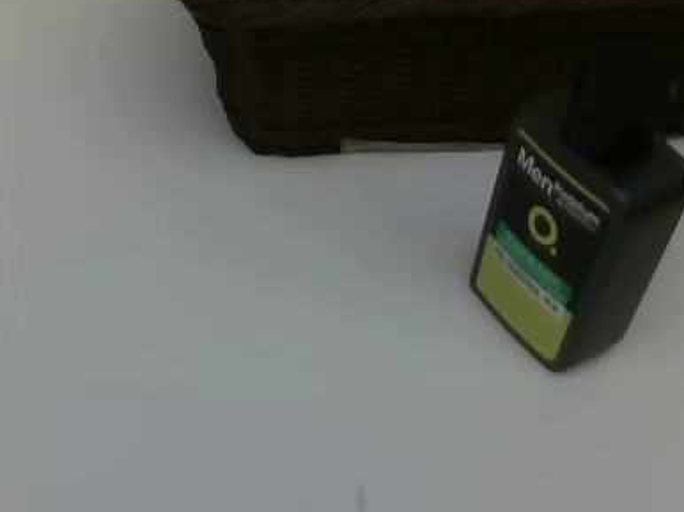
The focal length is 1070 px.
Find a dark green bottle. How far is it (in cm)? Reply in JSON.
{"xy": [580, 232], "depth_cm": 38.0}
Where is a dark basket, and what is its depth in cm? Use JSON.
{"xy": [465, 54], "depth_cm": 46.5}
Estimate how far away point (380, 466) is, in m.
0.41
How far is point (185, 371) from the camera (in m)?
0.44
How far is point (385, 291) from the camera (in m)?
0.47
